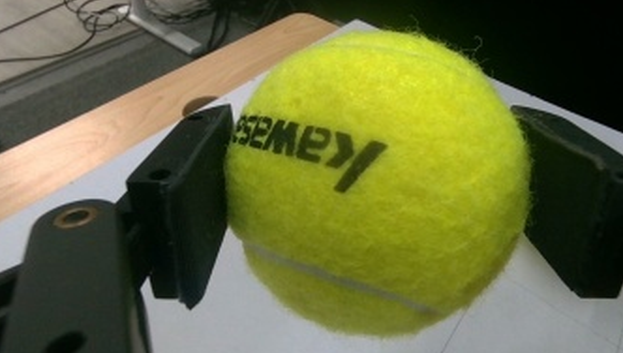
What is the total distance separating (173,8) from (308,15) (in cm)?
159.8

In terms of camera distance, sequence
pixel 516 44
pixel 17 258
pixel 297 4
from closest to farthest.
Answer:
pixel 17 258 → pixel 516 44 → pixel 297 4

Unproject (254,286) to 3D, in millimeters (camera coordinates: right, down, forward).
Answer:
(-38, 75, 283)

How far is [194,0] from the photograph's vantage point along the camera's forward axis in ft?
6.620

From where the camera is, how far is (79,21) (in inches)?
73.67

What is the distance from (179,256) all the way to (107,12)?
2179 millimetres

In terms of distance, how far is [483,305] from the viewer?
0.907 feet

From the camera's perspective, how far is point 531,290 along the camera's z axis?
0.284 metres

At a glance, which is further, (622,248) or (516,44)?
(516,44)

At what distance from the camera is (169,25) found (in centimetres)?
185.0

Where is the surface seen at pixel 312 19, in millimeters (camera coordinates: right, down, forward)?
(2, -230, 595)

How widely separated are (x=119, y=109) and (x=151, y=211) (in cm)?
40.6

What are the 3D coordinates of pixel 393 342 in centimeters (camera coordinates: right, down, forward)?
(5.3, 10.6, 25.9)

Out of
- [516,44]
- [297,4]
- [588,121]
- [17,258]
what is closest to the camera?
[17,258]

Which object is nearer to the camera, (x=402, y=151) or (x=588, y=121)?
(x=402, y=151)

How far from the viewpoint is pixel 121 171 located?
1.152 ft

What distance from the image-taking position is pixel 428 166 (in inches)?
2.87

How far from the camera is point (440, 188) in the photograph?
7.3 centimetres

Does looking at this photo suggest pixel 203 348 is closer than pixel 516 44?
Yes

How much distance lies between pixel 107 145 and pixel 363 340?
0.981 feet

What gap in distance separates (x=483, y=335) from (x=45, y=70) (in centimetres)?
181.2

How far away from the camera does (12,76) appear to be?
1567 millimetres

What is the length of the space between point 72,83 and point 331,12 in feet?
3.243
